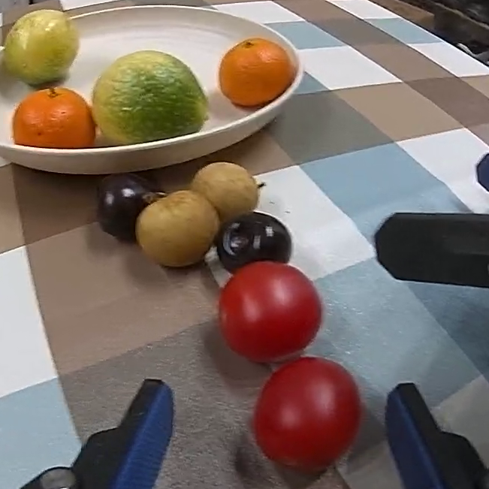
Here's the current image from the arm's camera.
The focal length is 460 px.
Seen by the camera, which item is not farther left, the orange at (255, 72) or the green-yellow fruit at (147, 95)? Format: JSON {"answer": "the orange"}
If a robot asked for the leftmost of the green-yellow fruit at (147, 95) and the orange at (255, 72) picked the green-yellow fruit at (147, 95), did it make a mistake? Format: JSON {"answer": "no"}
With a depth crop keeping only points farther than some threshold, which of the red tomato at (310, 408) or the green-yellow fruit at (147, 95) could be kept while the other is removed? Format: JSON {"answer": "the green-yellow fruit"}
